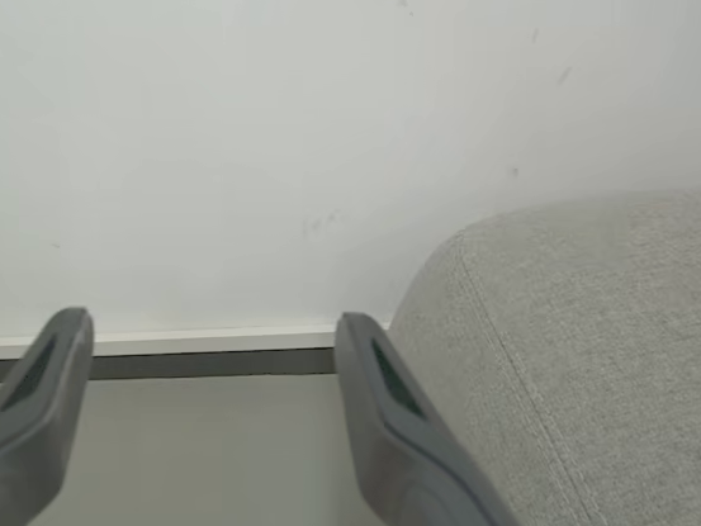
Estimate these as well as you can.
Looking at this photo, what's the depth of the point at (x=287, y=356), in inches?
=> 28.9 inches
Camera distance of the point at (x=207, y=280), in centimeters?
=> 67.6 centimeters
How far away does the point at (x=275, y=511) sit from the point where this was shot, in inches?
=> 23.3 inches
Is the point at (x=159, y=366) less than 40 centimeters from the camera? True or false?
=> False
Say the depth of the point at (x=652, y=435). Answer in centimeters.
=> 24.9 centimeters
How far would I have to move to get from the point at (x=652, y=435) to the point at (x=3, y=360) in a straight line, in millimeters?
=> 693 millimeters
